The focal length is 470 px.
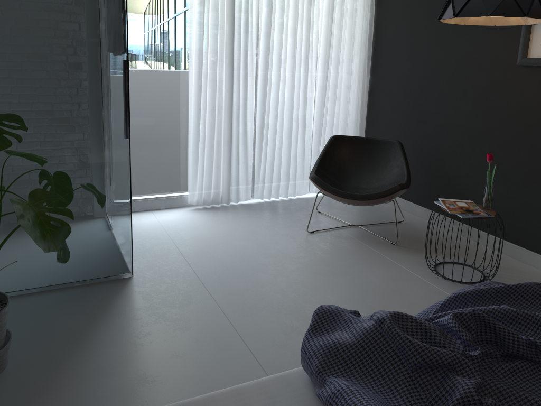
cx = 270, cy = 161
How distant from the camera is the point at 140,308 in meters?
2.45

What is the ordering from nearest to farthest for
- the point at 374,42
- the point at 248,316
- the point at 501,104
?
1. the point at 248,316
2. the point at 501,104
3. the point at 374,42

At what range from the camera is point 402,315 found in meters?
1.22

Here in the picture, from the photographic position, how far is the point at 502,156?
11.0ft

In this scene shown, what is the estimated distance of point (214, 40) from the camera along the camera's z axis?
3859 millimetres

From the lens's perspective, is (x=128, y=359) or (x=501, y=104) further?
(x=501, y=104)

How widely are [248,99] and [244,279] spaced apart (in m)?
1.83

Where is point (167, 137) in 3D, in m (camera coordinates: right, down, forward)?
(-0.88, -0.20, 4.00)

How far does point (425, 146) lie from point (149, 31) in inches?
98.0

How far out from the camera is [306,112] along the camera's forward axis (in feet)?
14.5

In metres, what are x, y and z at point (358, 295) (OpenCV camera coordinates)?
(0.51, 0.77, 2.69)

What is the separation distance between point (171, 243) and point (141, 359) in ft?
4.28

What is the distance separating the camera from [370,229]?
12.3 ft

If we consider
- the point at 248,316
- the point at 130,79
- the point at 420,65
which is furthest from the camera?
the point at 420,65

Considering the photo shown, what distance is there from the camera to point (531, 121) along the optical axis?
10.3 feet

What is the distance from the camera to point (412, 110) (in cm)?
413

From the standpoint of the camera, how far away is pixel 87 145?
2.54m

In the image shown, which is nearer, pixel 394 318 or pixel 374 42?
pixel 394 318

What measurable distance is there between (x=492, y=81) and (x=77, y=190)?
2.88 m

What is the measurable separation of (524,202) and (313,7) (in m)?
2.35

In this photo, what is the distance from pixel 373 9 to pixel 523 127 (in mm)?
1924

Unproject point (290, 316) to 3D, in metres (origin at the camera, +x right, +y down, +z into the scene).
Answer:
(0.11, 0.81, 2.43)
